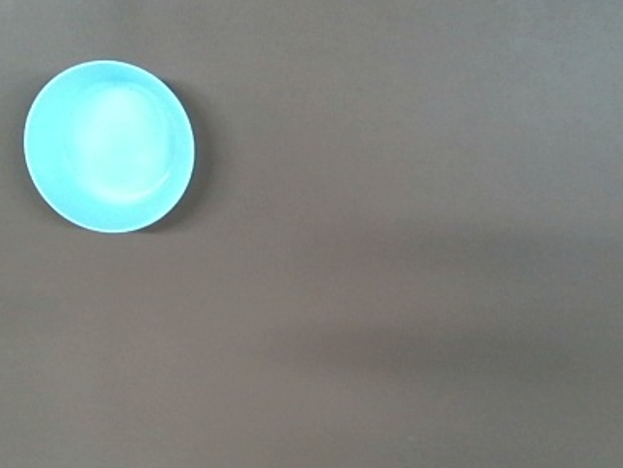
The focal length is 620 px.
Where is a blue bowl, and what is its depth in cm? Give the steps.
Position in the image: (105, 134)
Edges: (108, 61), (108, 231)
Span in the image = 231 - 61 = 170 px
True span ≈ 12.1 cm
Depth = focal length · true span / span in the image = 620 · 12.1 / 170 = 44.1 cm
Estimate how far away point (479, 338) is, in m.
0.517
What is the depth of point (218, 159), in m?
0.476
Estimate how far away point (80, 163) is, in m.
0.469
